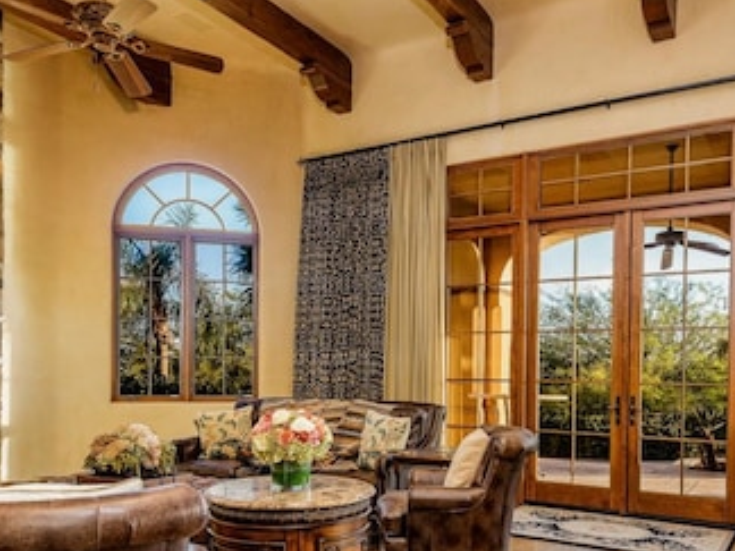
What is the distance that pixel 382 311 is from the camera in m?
6.43

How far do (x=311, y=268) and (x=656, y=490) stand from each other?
12.2 feet

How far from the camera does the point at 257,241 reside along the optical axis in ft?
24.0

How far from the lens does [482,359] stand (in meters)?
6.12

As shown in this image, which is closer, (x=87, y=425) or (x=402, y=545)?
(x=402, y=545)

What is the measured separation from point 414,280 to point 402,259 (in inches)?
8.9

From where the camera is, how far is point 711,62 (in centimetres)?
532

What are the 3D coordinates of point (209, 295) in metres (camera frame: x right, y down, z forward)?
(-1.60, 0.23, 7.23)

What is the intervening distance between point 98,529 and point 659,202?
16.0ft

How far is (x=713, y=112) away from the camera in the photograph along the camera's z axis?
207 inches

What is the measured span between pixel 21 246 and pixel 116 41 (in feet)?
9.79

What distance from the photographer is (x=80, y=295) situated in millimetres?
6849

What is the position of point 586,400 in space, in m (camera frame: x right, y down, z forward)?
(1.79, 1.03, 5.57)

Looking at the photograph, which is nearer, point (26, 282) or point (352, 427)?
point (352, 427)

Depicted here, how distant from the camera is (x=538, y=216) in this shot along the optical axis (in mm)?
5932

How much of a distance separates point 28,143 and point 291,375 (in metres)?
3.20

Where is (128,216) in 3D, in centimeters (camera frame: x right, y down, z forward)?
(-236, -55, 714)

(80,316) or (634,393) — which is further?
(80,316)

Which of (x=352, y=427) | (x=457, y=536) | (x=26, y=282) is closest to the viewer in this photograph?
(x=457, y=536)

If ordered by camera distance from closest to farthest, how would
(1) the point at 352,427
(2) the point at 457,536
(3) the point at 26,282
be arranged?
1. (2) the point at 457,536
2. (1) the point at 352,427
3. (3) the point at 26,282

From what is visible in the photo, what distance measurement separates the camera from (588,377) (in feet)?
18.3

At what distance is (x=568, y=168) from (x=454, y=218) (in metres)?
1.07

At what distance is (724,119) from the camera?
5.21 m
